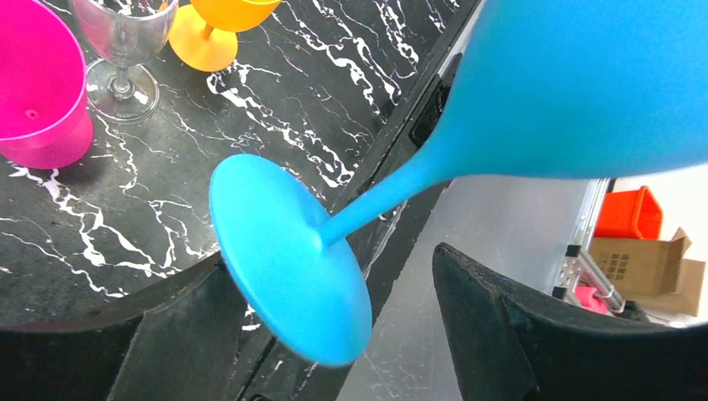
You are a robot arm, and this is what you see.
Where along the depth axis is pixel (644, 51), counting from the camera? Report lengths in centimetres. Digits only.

6.0

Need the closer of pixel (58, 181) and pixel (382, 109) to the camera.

pixel (58, 181)

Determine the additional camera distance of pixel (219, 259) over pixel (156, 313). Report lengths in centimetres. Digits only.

4.2

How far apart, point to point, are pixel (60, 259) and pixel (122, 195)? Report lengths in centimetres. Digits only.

7.7

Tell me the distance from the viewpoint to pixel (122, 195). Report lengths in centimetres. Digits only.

35.6

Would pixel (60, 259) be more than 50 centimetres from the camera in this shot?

No

